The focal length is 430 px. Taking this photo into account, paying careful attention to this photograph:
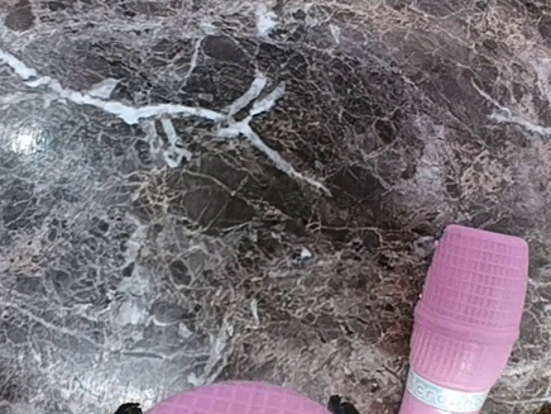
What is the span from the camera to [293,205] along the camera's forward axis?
0.178 m

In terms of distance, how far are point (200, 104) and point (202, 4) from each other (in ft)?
0.150

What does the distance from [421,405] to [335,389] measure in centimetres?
4.1

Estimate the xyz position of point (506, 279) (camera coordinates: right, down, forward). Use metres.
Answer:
(0.084, 0.026, 0.141)

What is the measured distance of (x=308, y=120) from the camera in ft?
0.583

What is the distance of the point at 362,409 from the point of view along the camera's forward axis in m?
0.183

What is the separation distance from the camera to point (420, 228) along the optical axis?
0.184 m

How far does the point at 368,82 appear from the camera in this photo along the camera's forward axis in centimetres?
18.0

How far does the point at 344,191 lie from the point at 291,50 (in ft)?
0.210

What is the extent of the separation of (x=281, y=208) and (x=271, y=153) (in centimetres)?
2.3

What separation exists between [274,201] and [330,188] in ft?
0.079

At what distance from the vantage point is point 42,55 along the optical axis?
0.165 meters

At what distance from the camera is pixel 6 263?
0.541 ft

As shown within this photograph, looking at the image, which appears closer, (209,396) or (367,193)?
(209,396)

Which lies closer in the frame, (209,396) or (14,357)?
(209,396)

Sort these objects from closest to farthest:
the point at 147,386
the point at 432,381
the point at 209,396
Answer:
1. the point at 209,396
2. the point at 432,381
3. the point at 147,386

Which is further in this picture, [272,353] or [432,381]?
[272,353]

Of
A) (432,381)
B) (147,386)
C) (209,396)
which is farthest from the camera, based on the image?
(147,386)

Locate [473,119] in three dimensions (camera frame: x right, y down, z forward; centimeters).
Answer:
(9.3, -4.0, 18.6)

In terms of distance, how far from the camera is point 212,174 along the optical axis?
6.85 inches

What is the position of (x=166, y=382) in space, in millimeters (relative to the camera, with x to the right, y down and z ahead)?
(-46, 77, 173)

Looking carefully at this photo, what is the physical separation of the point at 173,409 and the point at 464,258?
12.0cm

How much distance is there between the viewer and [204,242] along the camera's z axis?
17.4 cm
